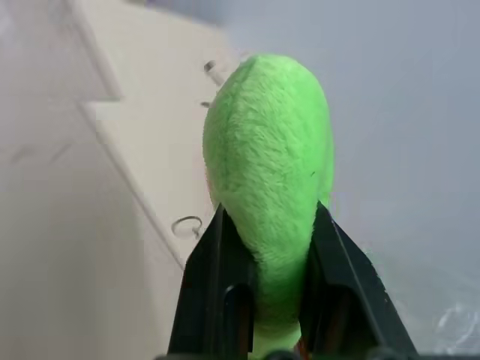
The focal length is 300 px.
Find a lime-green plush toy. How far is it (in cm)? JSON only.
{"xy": [268, 142], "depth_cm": 5.8}
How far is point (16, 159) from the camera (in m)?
0.164
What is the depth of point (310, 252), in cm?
6.3
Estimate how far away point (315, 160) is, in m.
0.064
